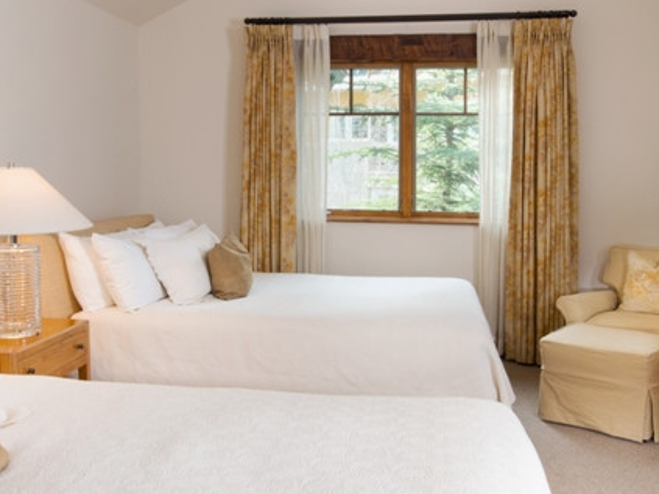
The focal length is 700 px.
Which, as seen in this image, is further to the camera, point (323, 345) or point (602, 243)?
point (602, 243)

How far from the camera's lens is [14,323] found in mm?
2884

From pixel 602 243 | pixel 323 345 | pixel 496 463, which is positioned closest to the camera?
pixel 496 463

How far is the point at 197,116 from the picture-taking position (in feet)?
16.7

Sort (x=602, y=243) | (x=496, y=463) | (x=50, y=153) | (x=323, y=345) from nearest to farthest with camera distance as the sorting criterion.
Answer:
(x=496, y=463) → (x=323, y=345) → (x=50, y=153) → (x=602, y=243)

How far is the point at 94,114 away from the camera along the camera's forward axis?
4.44 m

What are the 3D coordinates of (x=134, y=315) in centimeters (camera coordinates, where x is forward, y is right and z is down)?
(333, -90, 32)

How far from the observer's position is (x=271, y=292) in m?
3.84

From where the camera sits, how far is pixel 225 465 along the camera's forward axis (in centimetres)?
167

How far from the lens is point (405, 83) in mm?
4869

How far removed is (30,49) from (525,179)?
3007 mm

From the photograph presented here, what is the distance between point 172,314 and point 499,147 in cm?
251

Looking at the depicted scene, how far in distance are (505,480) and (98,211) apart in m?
3.56

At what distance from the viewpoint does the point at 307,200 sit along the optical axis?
4.95 metres

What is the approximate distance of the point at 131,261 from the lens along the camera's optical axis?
3.50 meters

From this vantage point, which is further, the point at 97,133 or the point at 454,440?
the point at 97,133

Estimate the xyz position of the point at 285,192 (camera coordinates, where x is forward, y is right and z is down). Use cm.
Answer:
(485, -29, -37)

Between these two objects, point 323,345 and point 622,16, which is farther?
point 622,16

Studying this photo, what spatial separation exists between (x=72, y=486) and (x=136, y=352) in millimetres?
1699

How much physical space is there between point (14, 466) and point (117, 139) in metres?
3.37

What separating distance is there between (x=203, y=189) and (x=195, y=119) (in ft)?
1.65

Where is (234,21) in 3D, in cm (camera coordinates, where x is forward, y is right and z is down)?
(502, -66, -159)

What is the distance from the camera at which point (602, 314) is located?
13.7ft
